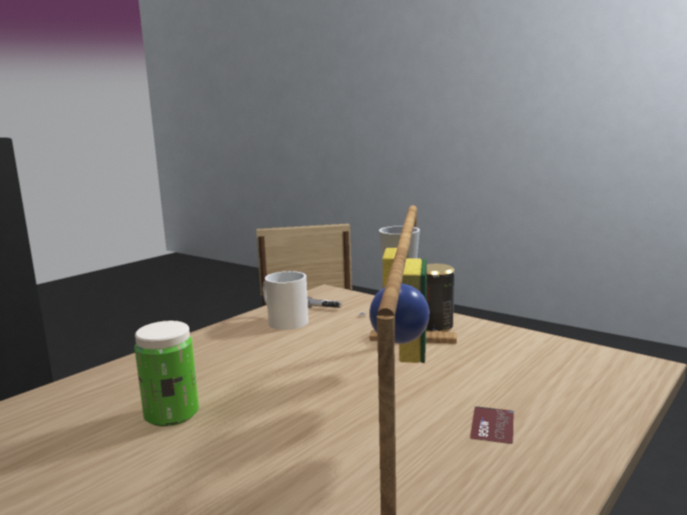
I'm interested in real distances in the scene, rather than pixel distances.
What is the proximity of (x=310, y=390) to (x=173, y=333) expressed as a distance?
233 mm

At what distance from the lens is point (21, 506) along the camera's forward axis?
2.098 ft

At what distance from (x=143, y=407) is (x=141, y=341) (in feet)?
0.330

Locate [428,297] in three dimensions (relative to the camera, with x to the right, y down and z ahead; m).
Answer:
(0.162, 0.075, 1.083)

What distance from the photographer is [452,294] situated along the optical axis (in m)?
1.094

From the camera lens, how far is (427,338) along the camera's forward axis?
1049 millimetres

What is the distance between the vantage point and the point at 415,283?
0.670 m

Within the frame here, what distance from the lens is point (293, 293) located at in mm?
1124

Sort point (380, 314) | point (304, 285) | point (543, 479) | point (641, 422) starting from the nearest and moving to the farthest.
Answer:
1. point (380, 314)
2. point (543, 479)
3. point (641, 422)
4. point (304, 285)

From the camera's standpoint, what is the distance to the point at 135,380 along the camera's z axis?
3.083 ft

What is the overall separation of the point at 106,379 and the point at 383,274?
502 mm

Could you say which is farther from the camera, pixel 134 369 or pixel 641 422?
pixel 134 369

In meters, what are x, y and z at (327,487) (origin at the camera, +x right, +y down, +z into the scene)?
(-0.018, 0.263, 0.655)

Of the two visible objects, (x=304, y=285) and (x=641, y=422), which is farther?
(x=304, y=285)

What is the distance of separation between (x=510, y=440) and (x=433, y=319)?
377 millimetres

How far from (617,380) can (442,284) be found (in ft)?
1.090

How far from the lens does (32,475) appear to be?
69.5 centimetres

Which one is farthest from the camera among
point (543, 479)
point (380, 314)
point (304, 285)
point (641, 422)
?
point (304, 285)

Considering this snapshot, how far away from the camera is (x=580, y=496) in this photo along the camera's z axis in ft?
2.056

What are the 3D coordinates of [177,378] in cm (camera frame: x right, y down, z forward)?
(-22.6, 16.6, 78.1)

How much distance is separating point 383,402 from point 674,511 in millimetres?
1935

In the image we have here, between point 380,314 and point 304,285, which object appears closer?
point 380,314

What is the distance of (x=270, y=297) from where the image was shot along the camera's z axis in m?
1.135
